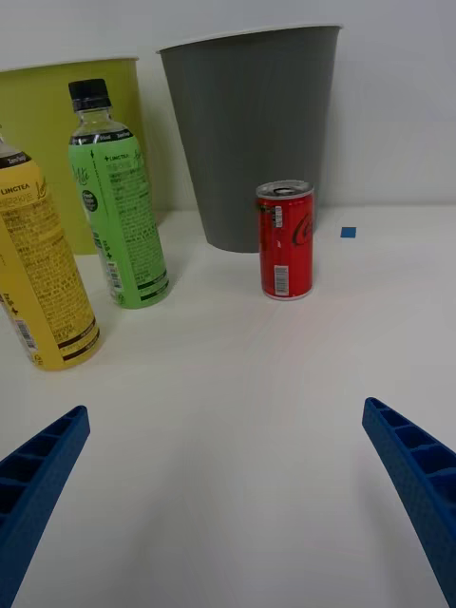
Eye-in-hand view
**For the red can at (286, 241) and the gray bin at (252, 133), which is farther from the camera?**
The more distant is the gray bin.

